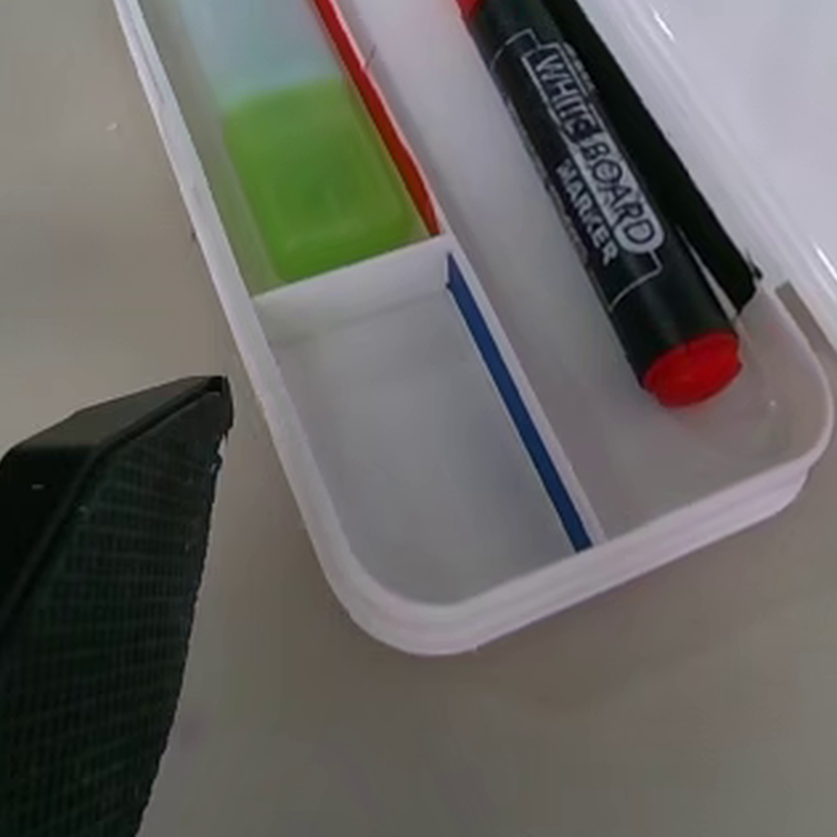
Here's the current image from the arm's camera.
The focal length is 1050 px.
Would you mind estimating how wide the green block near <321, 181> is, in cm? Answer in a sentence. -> The true width of the green block near <321, 181> is 2.4 cm.
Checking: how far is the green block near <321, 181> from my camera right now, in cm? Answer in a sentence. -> Measured from the camera, the green block near <321, 181> is 17.3 cm away.
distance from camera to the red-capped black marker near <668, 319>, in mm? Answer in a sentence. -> The red-capped black marker near <668, 319> lies at roughly 161 mm from the camera.
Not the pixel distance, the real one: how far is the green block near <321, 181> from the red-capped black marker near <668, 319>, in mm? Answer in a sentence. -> distance from the green block near <321, 181> to the red-capped black marker near <668, 319> is roughly 61 mm
